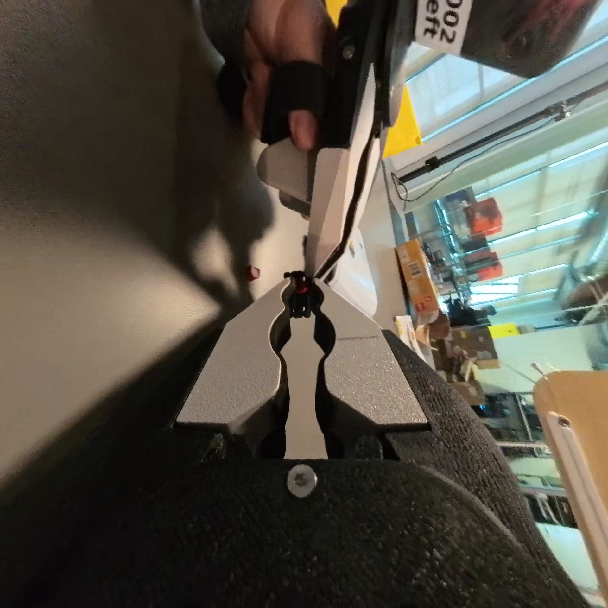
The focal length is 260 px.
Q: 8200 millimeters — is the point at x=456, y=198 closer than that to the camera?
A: yep
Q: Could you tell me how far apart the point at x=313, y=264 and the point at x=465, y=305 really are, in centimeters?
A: approx 432.5 centimeters
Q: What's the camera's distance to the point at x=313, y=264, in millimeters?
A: About 141 millimeters from the camera.
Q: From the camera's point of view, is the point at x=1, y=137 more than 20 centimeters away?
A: nope
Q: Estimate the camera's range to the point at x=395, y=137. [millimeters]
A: Maybe 433 millimeters.
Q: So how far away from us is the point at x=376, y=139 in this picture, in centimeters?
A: I'd say 16.0 centimeters.
